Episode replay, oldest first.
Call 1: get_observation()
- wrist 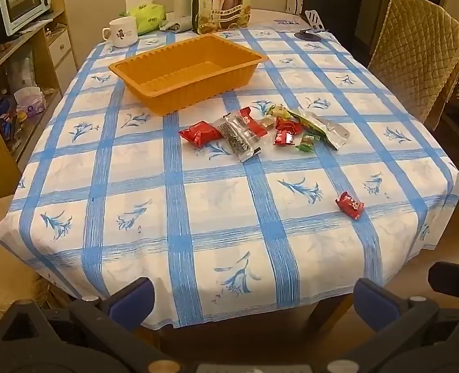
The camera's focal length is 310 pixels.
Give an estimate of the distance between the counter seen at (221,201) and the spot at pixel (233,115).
157 millimeters.
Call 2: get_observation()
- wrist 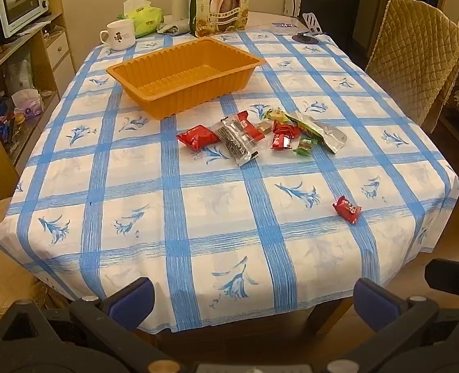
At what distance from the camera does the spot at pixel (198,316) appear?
325 millimeters.
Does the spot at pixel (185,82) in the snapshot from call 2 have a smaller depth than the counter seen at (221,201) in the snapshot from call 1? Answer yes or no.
No.
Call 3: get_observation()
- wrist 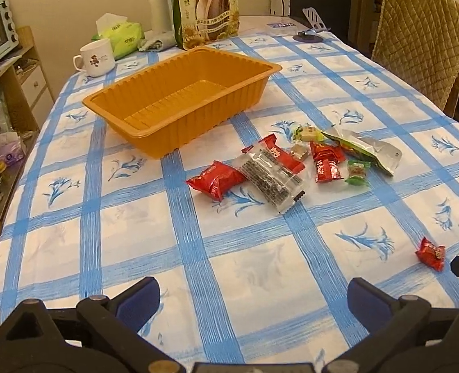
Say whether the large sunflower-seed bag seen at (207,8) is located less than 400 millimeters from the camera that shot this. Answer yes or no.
No.
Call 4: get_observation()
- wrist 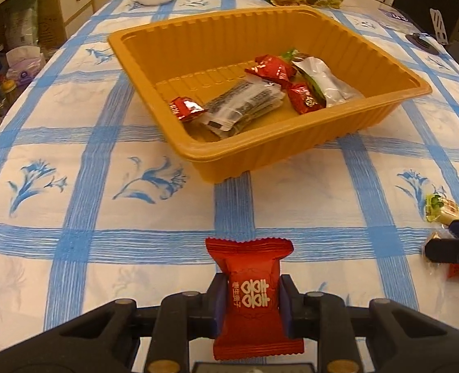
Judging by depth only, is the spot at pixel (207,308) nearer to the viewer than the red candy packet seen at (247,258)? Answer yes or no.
Yes.
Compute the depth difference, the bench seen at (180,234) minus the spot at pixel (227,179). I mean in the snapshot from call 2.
-67 millimeters.
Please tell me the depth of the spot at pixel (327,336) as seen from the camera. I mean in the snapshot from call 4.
70 millimeters.
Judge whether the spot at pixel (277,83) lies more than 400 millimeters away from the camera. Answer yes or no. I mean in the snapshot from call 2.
Yes.
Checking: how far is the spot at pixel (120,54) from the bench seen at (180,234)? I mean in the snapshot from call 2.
677 millimeters.
